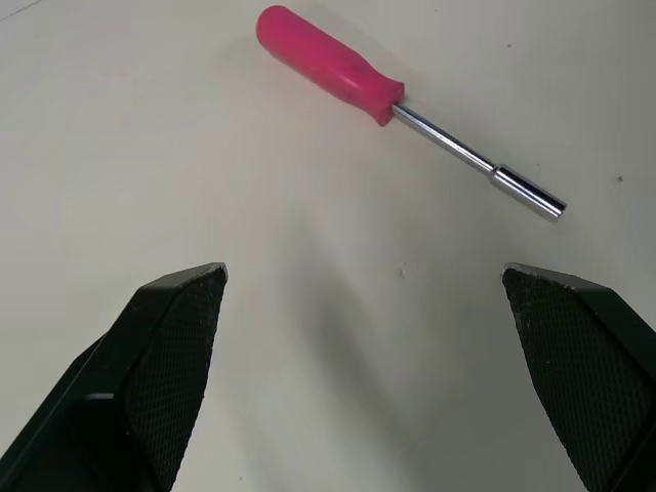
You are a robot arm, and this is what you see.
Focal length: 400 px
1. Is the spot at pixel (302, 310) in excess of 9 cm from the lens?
yes
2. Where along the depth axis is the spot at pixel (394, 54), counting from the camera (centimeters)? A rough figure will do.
around 21 cm
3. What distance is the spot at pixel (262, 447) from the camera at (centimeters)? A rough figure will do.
around 14 cm
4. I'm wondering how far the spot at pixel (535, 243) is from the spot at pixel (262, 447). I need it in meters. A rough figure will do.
around 0.13 m
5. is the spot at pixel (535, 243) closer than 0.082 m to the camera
no
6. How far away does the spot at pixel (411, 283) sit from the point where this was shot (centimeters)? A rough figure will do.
around 16 cm
